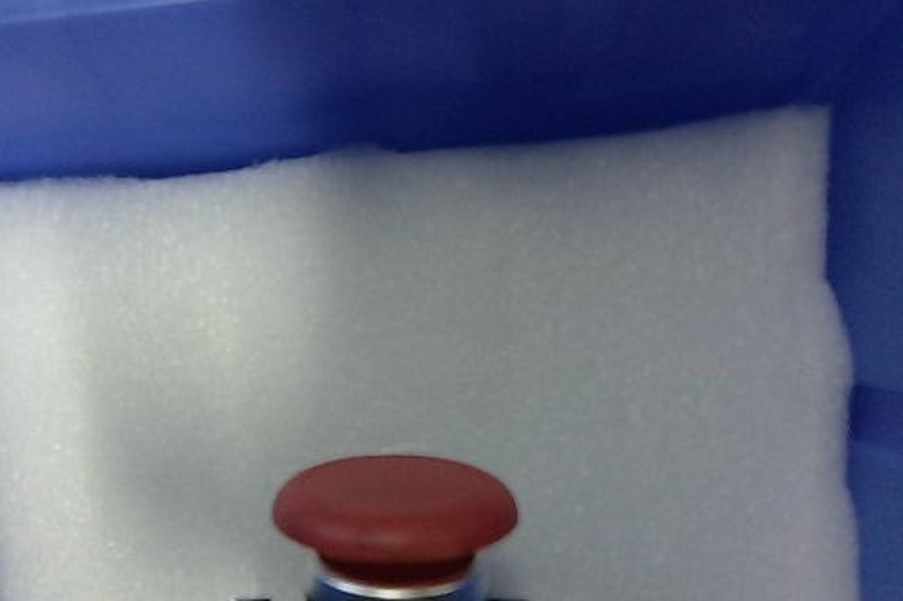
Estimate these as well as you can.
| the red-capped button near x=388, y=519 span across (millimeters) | 38 |
